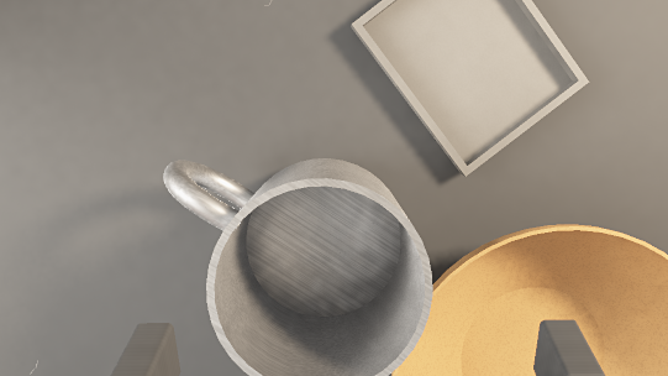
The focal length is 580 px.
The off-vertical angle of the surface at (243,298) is 0 deg.
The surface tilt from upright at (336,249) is 90 deg.
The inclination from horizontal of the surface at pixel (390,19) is 0 deg.
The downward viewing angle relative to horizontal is 82 deg.
